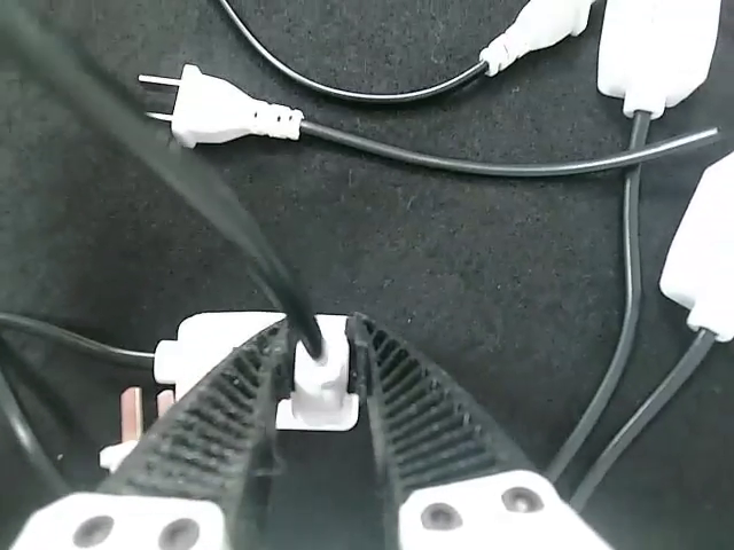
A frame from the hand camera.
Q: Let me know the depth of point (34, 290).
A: 162mm
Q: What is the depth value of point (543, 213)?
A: 167mm
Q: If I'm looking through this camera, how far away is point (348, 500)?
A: 149mm
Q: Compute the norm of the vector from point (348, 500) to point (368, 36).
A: 150mm
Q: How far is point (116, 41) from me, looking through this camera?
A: 180mm
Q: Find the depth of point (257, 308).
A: 161mm
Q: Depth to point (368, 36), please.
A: 180mm
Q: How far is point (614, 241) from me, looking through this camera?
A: 165mm
